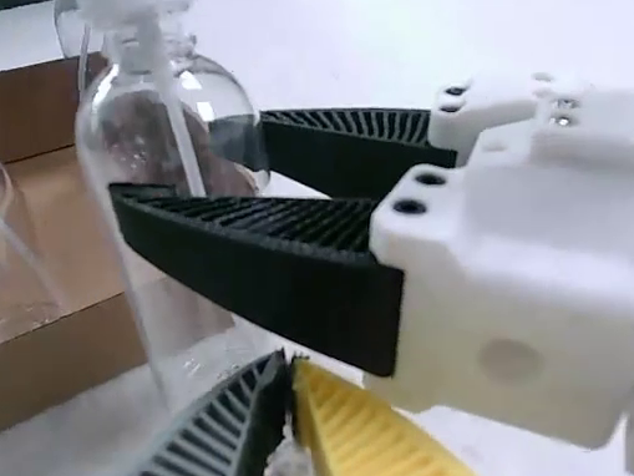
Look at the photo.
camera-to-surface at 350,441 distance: 98 millimetres.
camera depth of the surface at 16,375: 204 millimetres.
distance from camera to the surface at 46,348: 204 millimetres.
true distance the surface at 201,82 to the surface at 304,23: 340 millimetres.
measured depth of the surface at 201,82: 130 millimetres.
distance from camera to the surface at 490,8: 454 millimetres.
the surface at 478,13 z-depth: 450 millimetres.
